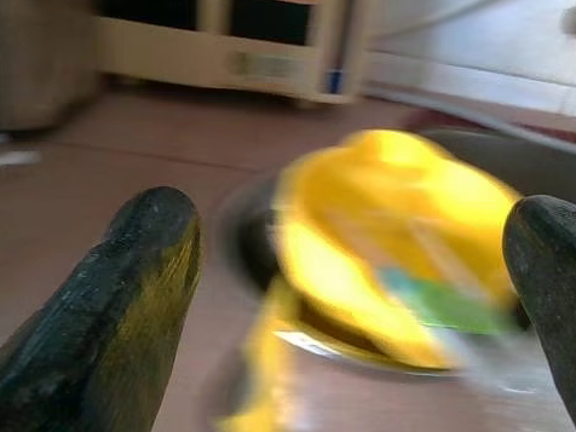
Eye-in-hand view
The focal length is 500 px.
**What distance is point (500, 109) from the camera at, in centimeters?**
55.6

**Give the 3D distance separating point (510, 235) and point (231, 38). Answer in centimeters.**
33.3

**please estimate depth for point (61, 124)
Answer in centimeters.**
35.5

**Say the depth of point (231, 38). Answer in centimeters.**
38.3

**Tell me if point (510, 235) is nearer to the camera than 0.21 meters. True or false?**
true

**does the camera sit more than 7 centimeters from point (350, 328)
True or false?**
true

